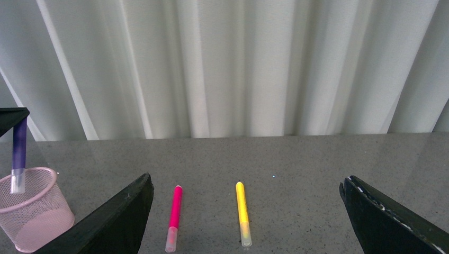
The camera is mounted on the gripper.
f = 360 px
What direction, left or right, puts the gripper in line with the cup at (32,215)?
left

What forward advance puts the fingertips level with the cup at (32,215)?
22.5 cm

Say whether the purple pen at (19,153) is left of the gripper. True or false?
true

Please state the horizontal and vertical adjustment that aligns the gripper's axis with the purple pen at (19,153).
21.9 cm left and 13.7 cm down

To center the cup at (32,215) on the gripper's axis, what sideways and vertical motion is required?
22.6 cm left and 21.8 cm down

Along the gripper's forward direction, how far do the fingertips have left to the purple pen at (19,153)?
22.8 cm

